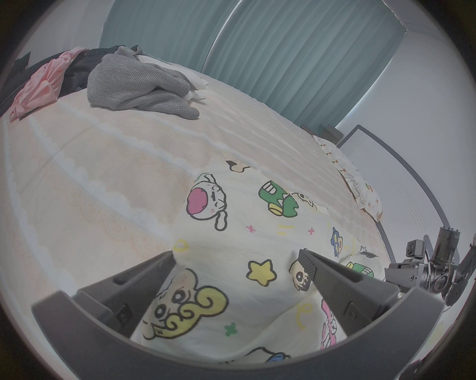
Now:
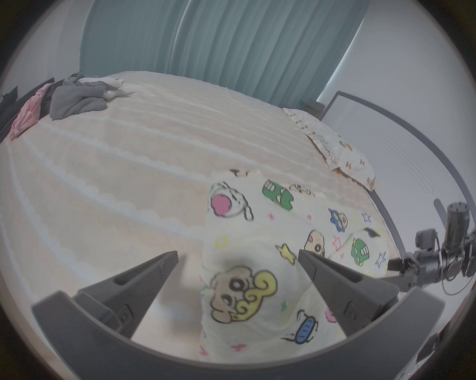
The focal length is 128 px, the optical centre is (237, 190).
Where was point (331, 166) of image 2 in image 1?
[359, 205]
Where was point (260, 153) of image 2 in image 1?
[339, 205]
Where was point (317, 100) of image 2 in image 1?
[336, 127]
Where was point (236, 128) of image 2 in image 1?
[317, 175]
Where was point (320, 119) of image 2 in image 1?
[341, 149]
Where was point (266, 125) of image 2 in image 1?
[321, 165]
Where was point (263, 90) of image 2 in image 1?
[290, 110]
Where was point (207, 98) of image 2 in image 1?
[271, 124]
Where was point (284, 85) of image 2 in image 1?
[309, 108]
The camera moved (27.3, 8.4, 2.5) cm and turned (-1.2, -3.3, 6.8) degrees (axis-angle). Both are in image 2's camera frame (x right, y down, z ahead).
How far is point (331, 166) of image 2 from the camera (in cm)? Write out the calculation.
In image 1: (359, 205)
Lens distortion: too large to triangulate
Depth by eye ≈ 41.6 cm
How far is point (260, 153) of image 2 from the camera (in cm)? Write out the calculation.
In image 1: (339, 205)
Lens distortion: too large to triangulate
Depth by eye ≈ 27.9 cm
